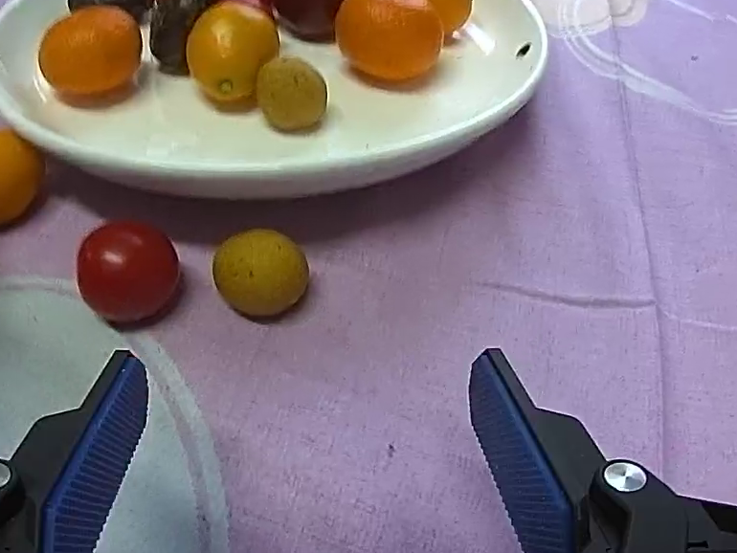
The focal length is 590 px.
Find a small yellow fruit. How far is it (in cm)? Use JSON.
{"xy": [256, 267], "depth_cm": 16.4}
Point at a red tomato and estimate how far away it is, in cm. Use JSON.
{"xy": [128, 263], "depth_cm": 16.0}
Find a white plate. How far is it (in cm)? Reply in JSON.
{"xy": [166, 138], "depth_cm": 22.2}
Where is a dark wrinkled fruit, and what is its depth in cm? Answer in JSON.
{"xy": [176, 12], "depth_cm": 23.3}
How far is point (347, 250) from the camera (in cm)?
19.3
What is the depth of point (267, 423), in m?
0.150
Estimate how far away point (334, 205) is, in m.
0.207
